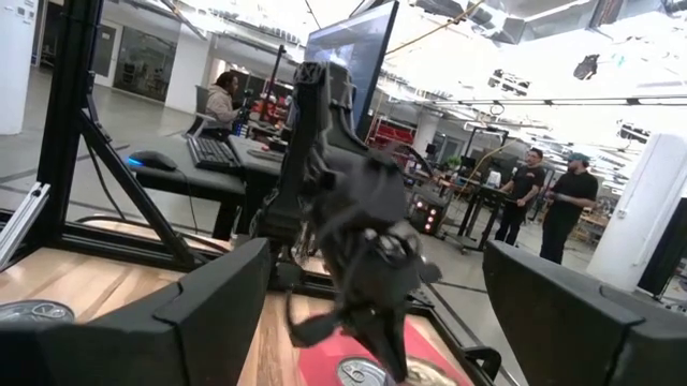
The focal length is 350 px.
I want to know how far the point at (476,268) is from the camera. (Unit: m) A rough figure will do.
The camera is 4.3 meters from the point at (476,268).
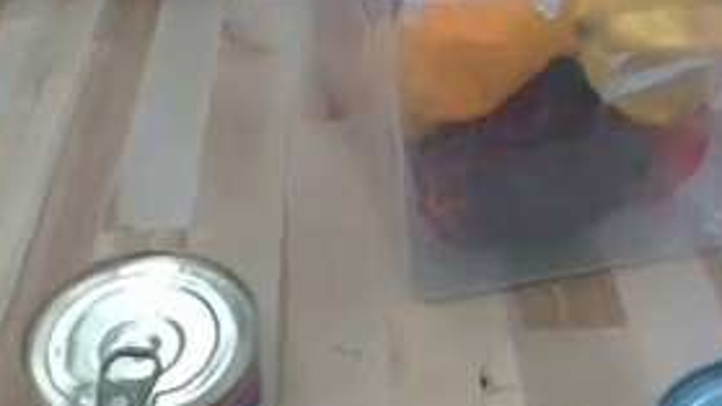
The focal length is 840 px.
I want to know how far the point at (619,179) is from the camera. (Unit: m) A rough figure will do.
The camera is 0.3 meters from the point at (619,179).
